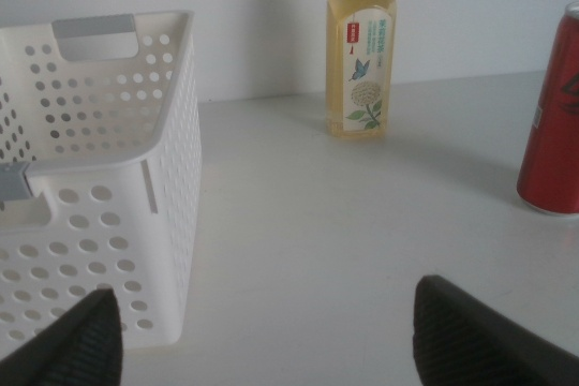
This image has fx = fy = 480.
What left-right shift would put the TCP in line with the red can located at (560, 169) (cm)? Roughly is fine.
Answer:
right by 21
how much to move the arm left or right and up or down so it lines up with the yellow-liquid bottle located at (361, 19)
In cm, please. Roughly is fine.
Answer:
right by 9; up by 6
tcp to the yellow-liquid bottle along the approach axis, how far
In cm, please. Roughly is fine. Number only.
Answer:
37
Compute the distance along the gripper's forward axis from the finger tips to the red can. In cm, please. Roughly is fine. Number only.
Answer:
23
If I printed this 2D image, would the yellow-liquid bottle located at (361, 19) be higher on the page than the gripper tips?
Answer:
yes
